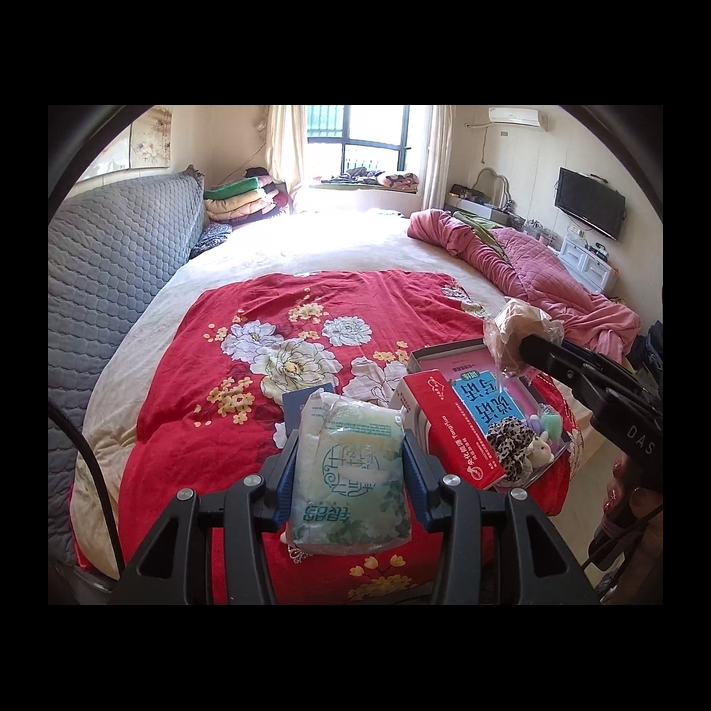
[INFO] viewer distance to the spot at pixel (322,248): 0.888m
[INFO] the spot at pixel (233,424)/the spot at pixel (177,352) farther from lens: the spot at pixel (177,352)
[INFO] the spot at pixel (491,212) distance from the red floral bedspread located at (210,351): 2.848m
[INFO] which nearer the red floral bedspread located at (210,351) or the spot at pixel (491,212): the red floral bedspread located at (210,351)
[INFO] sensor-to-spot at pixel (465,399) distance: 0.384m
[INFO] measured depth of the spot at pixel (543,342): 0.104m
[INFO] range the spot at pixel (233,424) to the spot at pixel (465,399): 0.392m
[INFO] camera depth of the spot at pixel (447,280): 0.710m
